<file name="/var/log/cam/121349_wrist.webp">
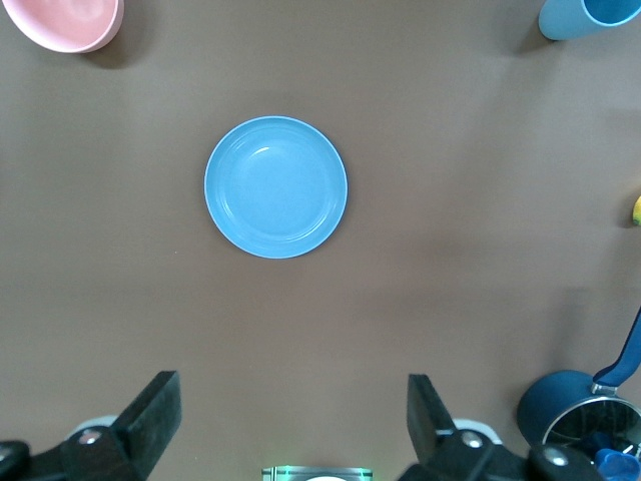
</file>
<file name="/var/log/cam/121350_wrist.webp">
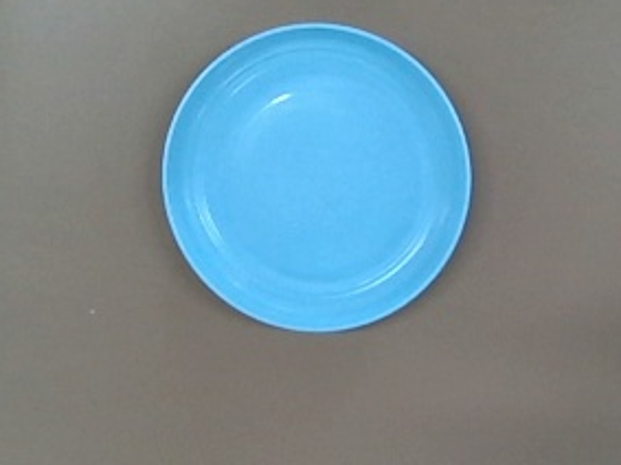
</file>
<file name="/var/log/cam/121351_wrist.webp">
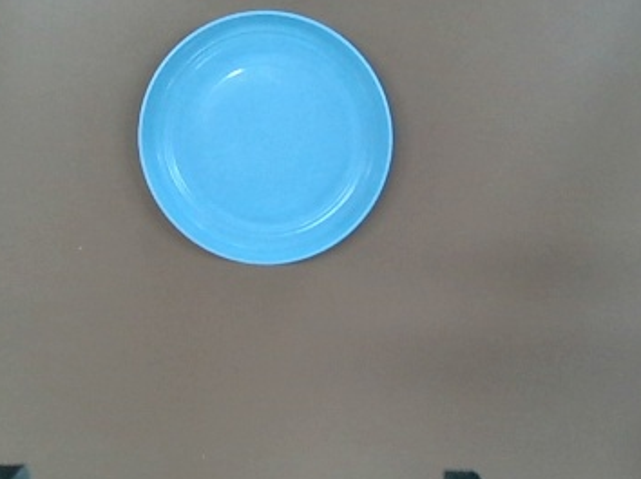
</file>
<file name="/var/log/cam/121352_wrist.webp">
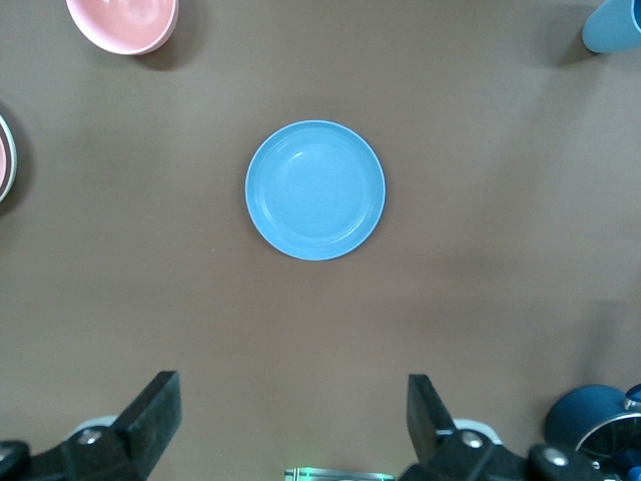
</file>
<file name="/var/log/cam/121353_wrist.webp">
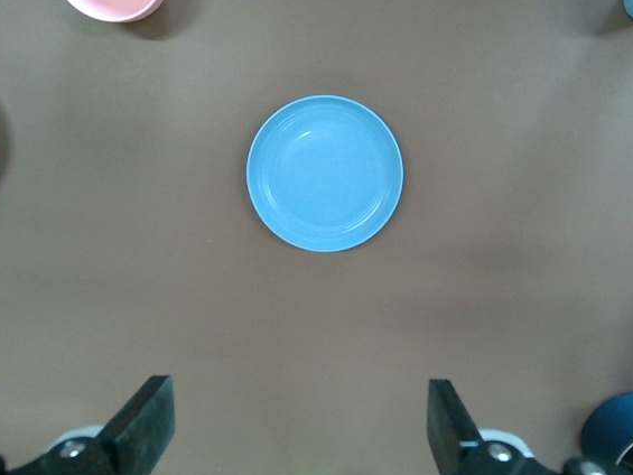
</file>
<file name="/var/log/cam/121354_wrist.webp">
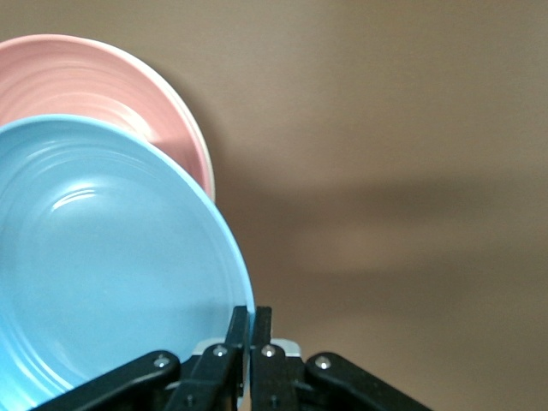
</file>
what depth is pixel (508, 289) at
~22.8 cm
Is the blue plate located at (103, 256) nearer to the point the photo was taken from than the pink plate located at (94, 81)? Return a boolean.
True
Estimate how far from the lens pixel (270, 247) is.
~24.5 cm
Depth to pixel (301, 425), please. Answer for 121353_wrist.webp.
~66.2 cm
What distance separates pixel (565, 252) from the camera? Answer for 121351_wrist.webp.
~59.8 cm
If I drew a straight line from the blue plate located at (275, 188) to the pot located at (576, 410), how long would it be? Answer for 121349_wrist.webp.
~56.1 cm
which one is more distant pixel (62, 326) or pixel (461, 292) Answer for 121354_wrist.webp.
Pixel (461, 292)
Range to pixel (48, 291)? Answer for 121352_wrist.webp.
~61.4 cm
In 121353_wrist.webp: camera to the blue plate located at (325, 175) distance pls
~56.6 cm
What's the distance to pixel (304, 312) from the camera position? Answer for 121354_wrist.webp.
~25.0 cm
